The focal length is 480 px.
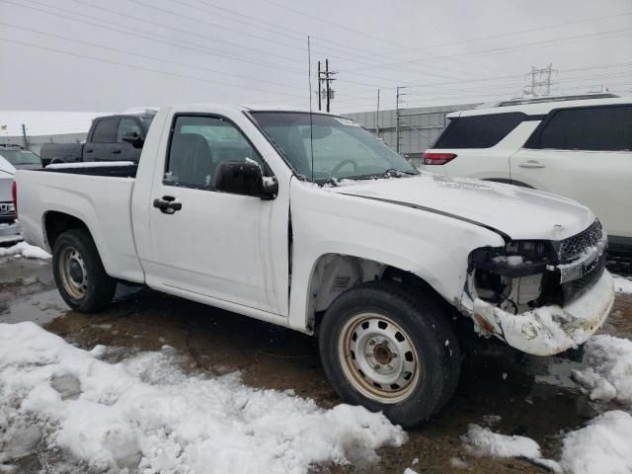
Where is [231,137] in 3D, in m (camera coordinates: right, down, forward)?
(-0.60, -0.71, 3.39)

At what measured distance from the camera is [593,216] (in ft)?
10.2

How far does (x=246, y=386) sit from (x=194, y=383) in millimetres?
348

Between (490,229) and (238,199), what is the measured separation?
1.59 m

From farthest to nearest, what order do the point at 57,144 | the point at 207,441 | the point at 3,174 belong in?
the point at 57,144 > the point at 3,174 > the point at 207,441

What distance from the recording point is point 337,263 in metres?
2.96

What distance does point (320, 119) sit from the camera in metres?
3.88

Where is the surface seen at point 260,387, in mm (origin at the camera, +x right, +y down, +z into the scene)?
(-372, 1003, 3170)

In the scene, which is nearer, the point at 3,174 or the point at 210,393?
the point at 210,393

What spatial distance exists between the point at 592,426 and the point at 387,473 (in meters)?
1.20

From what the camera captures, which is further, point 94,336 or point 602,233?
point 94,336

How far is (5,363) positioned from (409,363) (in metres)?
2.86

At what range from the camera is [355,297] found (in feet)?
8.84

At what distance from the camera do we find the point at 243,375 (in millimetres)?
3340

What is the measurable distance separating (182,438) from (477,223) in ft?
6.32

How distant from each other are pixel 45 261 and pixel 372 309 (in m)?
5.89

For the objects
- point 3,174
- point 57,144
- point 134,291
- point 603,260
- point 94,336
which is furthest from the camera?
point 57,144

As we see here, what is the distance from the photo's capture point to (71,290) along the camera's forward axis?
465 cm

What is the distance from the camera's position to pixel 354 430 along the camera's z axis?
2.59m

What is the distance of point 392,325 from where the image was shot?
264 centimetres

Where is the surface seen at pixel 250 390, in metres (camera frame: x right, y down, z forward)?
(-0.43, 1.00, 3.10)

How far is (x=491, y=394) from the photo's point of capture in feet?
10.2

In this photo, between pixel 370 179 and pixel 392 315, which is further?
pixel 370 179
